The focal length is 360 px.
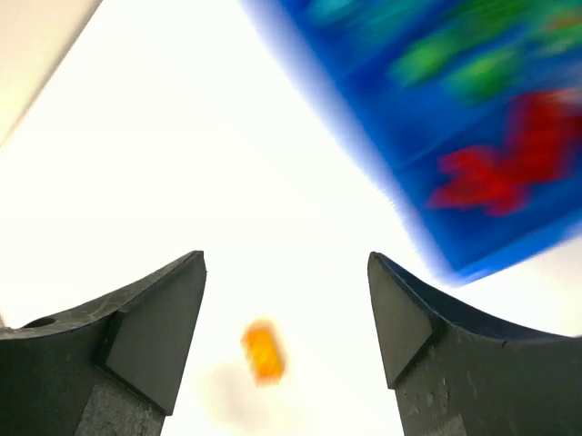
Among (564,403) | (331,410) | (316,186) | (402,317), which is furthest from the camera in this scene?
(331,410)

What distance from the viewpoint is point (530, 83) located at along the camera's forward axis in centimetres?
24.5

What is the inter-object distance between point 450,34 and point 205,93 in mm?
263

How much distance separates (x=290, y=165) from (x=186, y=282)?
0.841ft

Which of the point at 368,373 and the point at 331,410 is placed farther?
the point at 331,410

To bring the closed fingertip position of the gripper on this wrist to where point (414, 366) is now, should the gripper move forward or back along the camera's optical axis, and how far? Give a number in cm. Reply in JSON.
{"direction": "back", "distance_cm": 5.8}

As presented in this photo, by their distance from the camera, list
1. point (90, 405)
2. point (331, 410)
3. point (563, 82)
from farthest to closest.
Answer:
point (331, 410), point (563, 82), point (90, 405)

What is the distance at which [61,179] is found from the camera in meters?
0.552

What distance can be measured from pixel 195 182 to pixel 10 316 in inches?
22.35

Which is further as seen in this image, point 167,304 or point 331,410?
point 331,410

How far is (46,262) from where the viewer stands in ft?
1.991

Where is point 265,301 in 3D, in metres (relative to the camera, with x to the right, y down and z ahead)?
(-0.038, 0.099, 0.411)

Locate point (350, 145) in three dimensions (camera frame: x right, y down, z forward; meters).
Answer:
(0.049, -0.066, 0.339)

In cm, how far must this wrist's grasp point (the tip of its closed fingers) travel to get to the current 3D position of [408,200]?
14.5

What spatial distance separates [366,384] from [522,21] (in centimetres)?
34.5

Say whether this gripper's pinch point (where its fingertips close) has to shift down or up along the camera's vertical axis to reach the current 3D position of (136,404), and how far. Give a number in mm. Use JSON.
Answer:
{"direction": "down", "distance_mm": 29}

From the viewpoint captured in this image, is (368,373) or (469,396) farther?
(368,373)

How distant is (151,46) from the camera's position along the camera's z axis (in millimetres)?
430

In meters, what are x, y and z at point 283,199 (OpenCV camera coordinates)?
(-0.017, -0.017, 0.380)

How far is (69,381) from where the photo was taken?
6.4 cm

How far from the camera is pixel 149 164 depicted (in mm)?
461

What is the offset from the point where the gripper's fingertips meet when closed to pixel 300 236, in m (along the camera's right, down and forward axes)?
(0.007, 0.003, 0.229)

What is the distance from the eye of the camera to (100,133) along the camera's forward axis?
0.495m

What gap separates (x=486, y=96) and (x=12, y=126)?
67.1cm

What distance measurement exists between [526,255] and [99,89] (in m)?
0.527

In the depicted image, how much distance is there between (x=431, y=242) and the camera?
9.94 inches

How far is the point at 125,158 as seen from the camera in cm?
48.1
